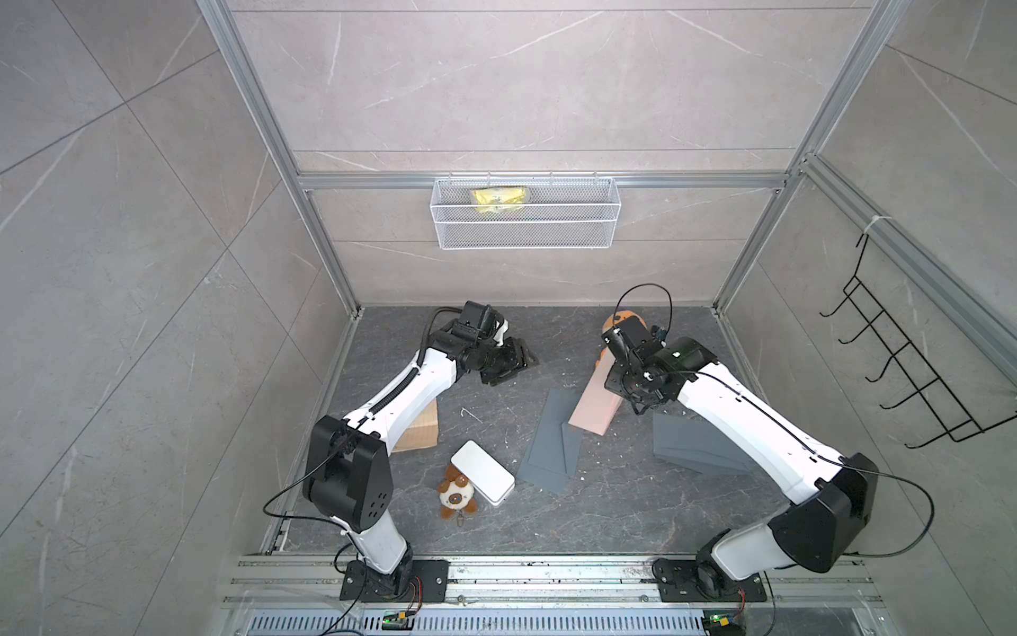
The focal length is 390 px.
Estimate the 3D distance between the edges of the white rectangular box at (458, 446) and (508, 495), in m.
0.15
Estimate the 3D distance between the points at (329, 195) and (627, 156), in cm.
74.2
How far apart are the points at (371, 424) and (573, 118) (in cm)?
75.5
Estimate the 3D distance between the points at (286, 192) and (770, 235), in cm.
125.1
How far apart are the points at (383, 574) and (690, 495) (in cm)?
64.9
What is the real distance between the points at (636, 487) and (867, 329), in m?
0.56
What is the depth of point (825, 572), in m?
0.44
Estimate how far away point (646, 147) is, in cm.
89.2
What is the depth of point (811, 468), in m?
0.43
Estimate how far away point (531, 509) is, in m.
0.84
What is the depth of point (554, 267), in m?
1.16
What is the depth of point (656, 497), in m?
0.86
